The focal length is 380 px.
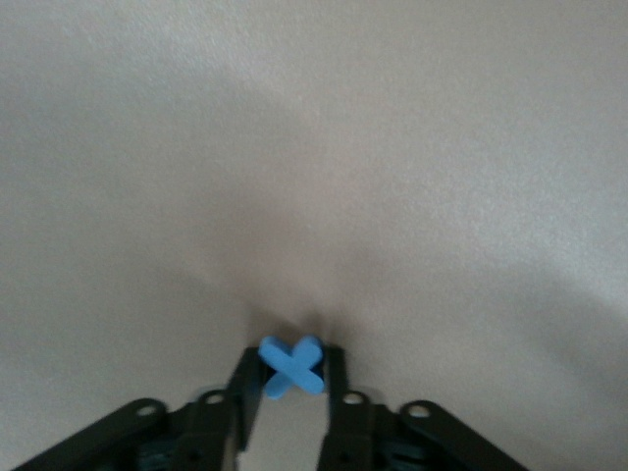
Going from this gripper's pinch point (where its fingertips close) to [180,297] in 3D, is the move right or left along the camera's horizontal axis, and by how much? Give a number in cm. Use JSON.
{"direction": "left", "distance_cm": 4.3}

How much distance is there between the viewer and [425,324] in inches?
5.82

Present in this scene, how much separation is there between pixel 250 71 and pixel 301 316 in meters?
0.092

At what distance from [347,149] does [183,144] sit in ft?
0.194

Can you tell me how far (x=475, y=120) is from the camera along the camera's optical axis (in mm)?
134

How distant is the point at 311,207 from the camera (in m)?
0.140

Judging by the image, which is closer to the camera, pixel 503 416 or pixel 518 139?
pixel 518 139

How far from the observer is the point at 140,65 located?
5.19 inches

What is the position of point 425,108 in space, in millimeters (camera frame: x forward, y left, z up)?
(133, -38, 46)

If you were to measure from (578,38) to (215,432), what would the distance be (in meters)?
0.167

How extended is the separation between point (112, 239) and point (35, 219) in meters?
0.030

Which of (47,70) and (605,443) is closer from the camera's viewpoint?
(47,70)

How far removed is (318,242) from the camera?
143 millimetres

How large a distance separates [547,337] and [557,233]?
4.1cm

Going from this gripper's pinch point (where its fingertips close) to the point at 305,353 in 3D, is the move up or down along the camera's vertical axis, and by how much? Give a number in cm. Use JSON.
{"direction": "up", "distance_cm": 2.0}

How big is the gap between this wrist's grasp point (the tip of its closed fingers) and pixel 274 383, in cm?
2.1

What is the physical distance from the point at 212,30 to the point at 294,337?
0.115 m

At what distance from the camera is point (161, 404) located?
11.3cm

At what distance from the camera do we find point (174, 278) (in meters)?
0.146

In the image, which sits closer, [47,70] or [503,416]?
[47,70]

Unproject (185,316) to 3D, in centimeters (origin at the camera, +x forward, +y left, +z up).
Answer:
(14.9, 5.1, -3.0)

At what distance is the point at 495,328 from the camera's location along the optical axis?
148 millimetres

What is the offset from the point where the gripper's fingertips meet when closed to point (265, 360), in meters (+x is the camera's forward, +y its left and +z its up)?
(-0.017, 0.010, 0.015)

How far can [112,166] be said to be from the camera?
13.9 cm

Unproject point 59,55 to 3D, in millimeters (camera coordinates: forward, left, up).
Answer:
(132, 90, 64)
